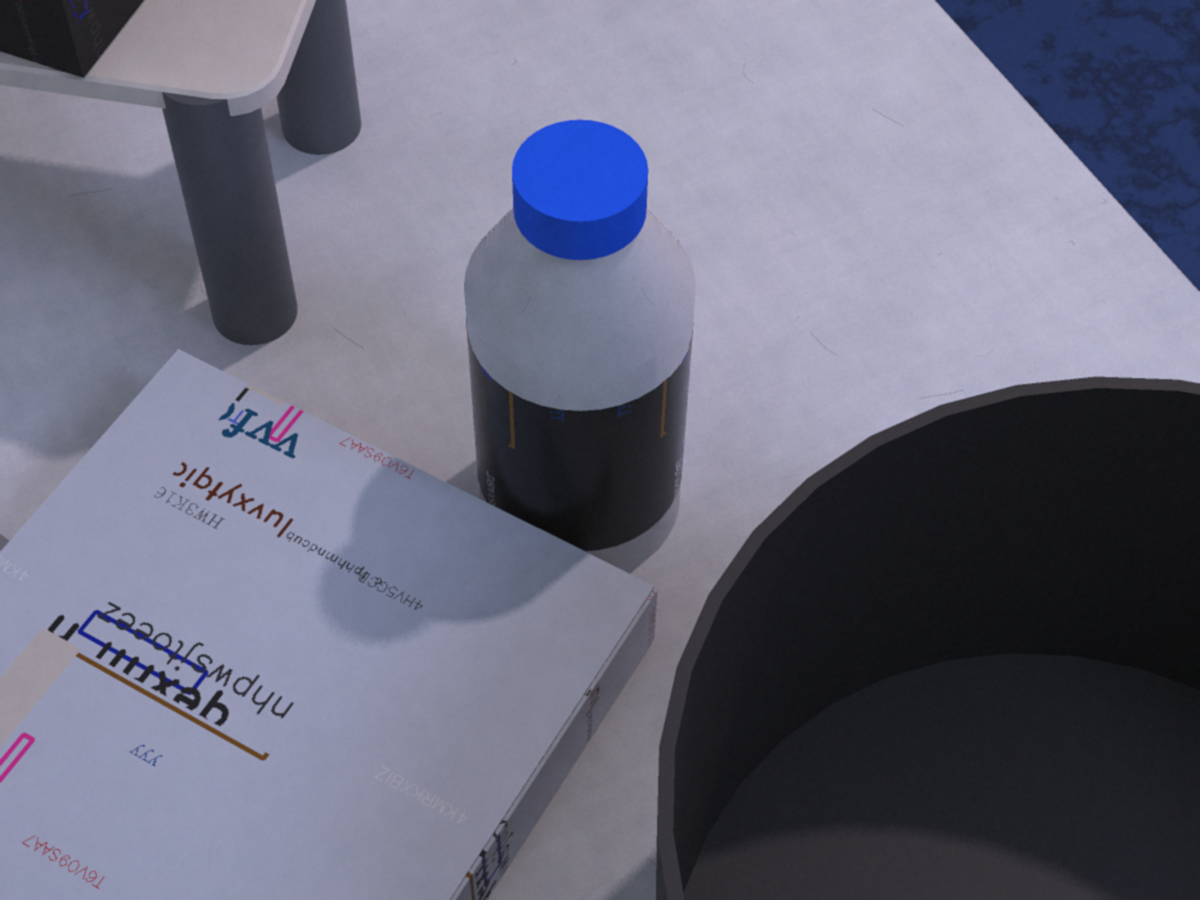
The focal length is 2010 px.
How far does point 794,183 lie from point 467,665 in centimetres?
20.5

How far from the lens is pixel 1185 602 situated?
486 millimetres

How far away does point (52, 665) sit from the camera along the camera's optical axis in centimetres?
48.8

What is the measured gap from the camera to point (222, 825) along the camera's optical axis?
0.465 meters

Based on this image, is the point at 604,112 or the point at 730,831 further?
the point at 604,112

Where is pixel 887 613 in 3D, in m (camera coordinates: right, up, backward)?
(0.069, -0.039, -0.483)

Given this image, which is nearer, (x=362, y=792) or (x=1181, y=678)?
(x=362, y=792)

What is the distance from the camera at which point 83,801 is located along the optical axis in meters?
0.468

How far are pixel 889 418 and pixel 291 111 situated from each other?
0.662ft

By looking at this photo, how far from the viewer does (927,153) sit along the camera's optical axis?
24.50 inches

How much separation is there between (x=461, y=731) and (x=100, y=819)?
3.37 inches

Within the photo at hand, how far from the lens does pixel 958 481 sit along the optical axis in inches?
17.54

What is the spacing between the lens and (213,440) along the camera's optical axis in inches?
20.70

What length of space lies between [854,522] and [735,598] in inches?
1.76

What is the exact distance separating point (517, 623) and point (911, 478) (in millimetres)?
112

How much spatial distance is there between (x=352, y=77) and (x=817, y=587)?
24.5cm

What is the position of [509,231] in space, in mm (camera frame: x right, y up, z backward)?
(-21, 50, -458)

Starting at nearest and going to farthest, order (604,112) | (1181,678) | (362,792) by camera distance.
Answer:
(362,792), (1181,678), (604,112)

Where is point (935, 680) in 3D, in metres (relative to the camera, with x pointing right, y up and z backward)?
(0.085, -0.059, -0.512)

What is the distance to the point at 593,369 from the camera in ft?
1.506

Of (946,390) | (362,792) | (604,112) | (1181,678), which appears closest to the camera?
(362,792)

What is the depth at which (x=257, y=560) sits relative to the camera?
0.505m
